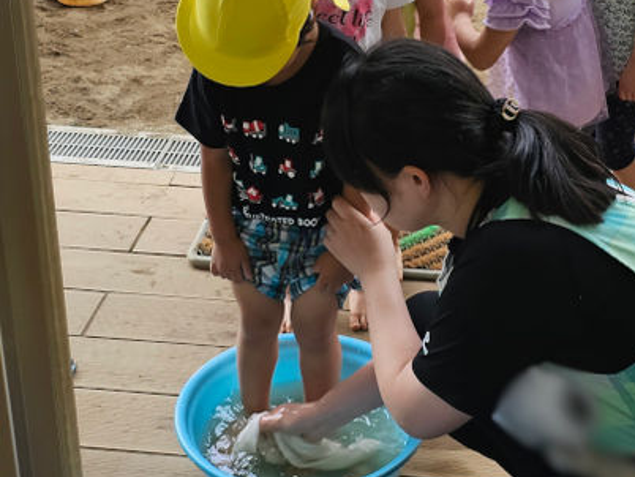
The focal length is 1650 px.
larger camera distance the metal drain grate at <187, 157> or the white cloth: the metal drain grate
